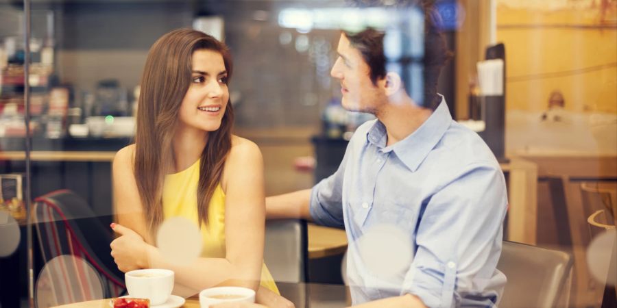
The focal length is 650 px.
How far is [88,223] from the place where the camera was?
5.79 ft

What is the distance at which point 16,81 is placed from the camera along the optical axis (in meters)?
2.16

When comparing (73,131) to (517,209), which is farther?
(73,131)

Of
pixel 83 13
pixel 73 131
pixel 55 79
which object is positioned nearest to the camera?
pixel 73 131

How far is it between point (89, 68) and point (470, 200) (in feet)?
18.5

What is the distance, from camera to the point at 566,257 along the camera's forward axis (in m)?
1.44

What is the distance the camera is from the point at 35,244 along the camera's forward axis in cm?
182

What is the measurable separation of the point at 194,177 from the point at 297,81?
573 centimetres

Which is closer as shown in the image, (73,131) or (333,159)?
(333,159)

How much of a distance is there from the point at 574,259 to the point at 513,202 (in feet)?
0.66

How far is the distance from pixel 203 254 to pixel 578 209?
0.97 m

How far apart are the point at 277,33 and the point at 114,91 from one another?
147 inches

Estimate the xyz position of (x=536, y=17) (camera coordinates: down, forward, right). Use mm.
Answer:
(-486, 2316, 811)

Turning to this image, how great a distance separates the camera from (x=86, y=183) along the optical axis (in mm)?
2055

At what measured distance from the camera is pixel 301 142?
6.97 metres

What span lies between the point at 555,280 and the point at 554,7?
1.06 m

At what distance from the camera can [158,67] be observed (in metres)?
1.51

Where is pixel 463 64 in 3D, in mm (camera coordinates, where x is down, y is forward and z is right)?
(-292, 2127, 505)

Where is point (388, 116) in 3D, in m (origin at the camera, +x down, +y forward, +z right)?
(-0.08, 1.41, 0.17)

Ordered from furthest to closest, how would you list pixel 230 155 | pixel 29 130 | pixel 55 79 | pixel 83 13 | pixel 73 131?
pixel 83 13 > pixel 55 79 > pixel 73 131 > pixel 29 130 > pixel 230 155

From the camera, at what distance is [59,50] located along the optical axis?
6.14m

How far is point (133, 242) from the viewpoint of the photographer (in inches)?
62.8
